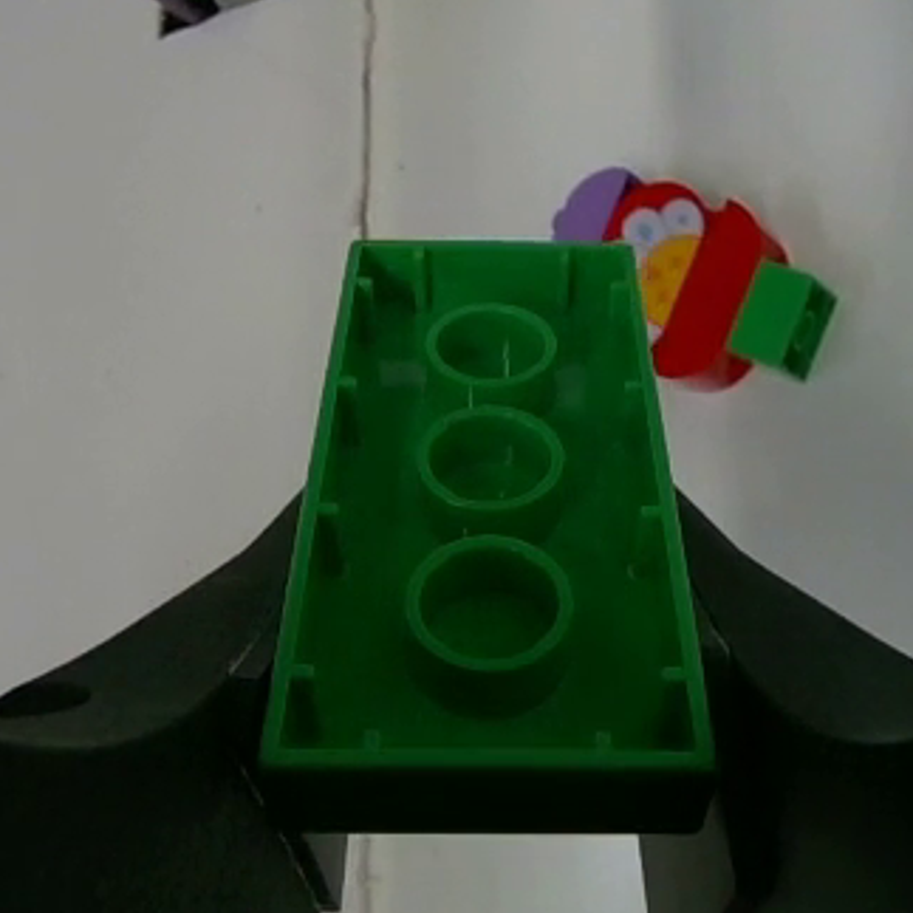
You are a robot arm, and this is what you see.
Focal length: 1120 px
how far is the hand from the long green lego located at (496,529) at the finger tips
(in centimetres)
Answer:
5.3
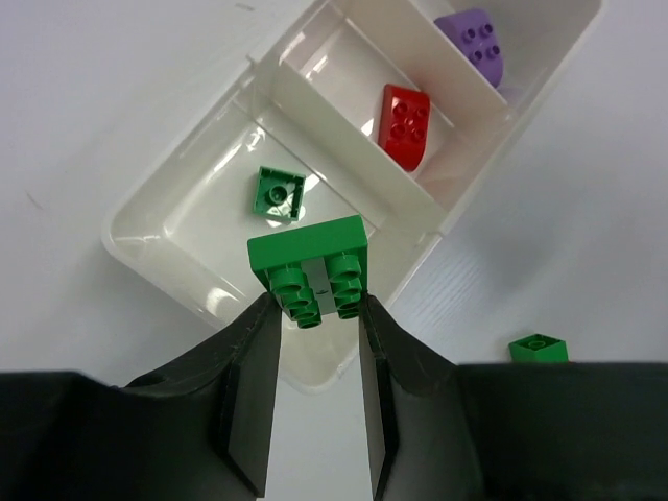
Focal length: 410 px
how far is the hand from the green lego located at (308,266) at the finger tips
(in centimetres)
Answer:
4.0
